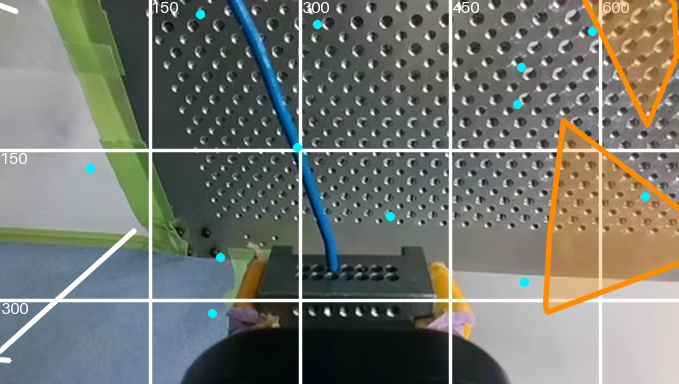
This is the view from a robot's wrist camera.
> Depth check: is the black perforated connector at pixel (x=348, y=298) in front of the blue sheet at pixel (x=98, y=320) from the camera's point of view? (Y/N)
Y
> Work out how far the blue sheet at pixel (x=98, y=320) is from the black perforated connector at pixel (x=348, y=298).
65.2 cm
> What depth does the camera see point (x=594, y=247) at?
44.6 cm
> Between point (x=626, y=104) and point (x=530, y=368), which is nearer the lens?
point (x=626, y=104)
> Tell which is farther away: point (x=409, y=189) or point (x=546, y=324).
point (x=546, y=324)
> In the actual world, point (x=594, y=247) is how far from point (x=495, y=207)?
10.5 cm
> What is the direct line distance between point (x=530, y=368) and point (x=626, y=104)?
42.1 cm
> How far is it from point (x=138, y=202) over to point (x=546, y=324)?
46.9 cm
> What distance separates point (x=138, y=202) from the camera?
48.9 cm
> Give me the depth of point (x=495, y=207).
42.9 cm
